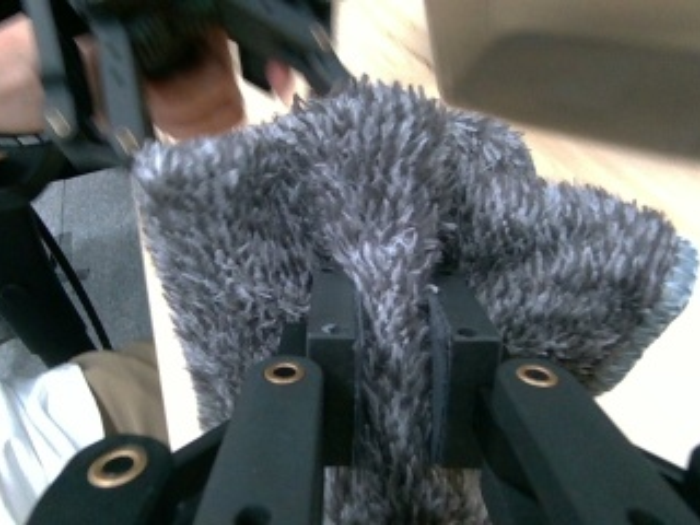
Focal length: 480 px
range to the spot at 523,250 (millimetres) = 91
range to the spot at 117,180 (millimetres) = 1587
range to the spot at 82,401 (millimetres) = 338
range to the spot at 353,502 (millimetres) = 83
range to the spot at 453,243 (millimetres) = 92
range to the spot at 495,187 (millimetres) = 91
